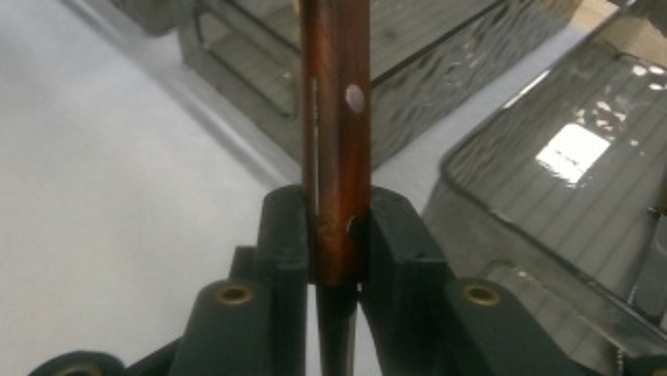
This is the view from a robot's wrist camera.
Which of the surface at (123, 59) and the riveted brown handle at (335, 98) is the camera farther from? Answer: the surface at (123, 59)
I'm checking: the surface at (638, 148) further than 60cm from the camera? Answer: no
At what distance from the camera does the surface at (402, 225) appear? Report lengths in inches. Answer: 3in
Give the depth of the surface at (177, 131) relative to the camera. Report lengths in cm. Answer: 26cm
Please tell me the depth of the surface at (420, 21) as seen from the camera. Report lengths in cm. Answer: 34cm
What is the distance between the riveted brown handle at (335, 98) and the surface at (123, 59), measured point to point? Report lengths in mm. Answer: 257mm
